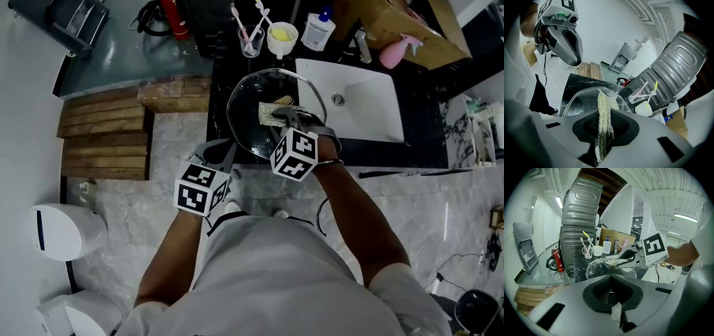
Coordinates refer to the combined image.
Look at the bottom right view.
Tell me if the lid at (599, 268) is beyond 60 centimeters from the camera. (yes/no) no
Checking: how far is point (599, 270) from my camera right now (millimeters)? 283 millimeters
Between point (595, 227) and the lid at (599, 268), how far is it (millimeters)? 709 millimeters
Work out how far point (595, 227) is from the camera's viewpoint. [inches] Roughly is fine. 31 inches
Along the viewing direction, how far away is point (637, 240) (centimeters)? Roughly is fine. 184 centimeters
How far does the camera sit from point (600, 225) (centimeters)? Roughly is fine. 140 centimeters
